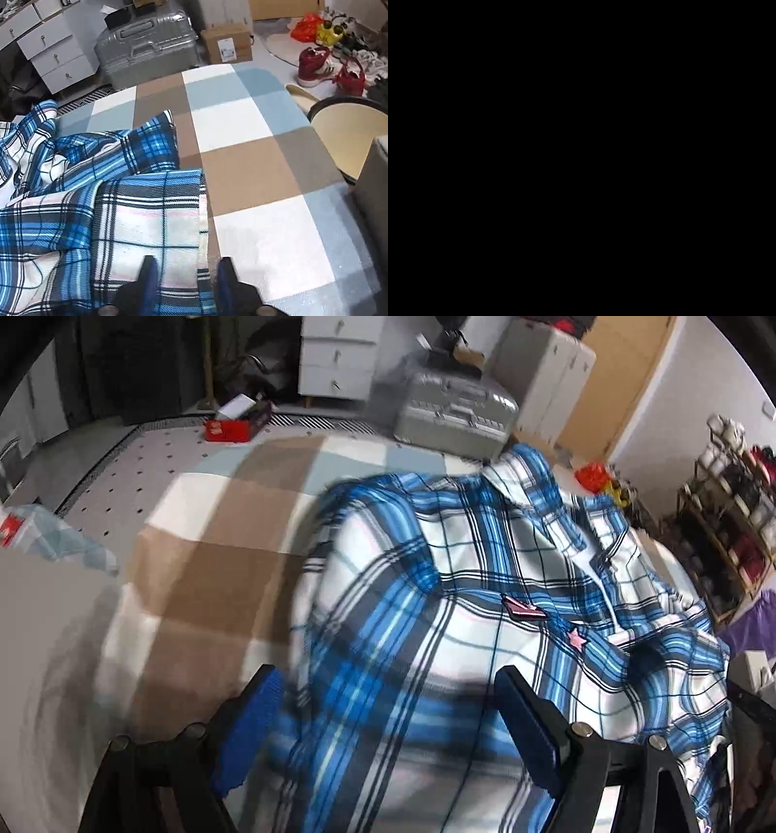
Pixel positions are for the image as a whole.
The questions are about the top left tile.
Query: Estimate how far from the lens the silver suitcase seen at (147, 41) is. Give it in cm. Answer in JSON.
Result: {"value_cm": 105.6}
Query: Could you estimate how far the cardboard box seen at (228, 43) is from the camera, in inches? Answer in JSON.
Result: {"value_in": 44.1}
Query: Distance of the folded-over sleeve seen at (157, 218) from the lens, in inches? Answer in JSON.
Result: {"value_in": 5.3}
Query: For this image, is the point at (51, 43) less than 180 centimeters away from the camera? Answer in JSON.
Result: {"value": true}
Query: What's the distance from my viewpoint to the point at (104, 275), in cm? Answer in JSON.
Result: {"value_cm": 12.0}
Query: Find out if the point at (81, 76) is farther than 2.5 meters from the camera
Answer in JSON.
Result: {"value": false}
